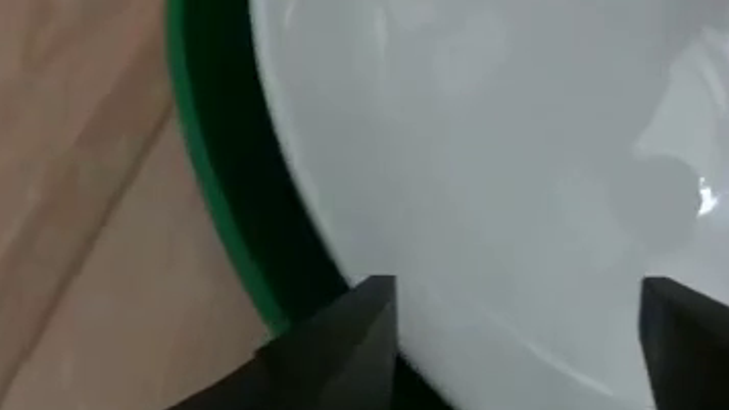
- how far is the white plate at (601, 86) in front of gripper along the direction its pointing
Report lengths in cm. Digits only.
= 11.8
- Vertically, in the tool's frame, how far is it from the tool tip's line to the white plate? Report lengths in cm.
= 1.4 up
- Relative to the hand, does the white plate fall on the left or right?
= right
